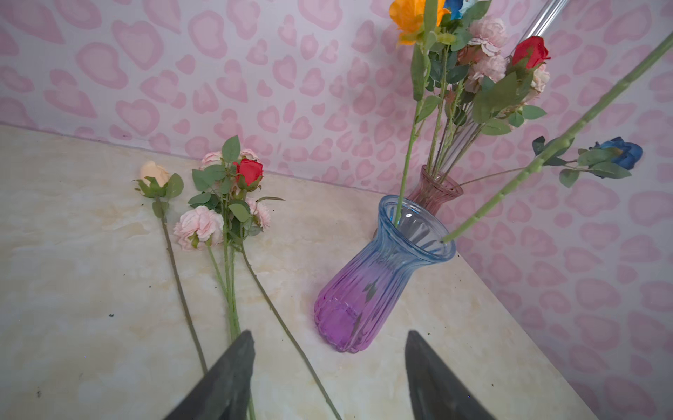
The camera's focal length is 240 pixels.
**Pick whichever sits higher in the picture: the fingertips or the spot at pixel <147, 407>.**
the fingertips

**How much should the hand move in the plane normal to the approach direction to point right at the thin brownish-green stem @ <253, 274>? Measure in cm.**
left by 11.9 centimeters / down by 17.8 centimeters

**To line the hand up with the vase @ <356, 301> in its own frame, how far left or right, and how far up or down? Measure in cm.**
right by 4.2 centimeters / down by 15.9 centimeters

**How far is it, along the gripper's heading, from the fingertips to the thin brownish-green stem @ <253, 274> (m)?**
0.244 meters

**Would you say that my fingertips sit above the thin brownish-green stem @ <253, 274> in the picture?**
no

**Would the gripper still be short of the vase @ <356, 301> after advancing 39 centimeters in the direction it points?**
no

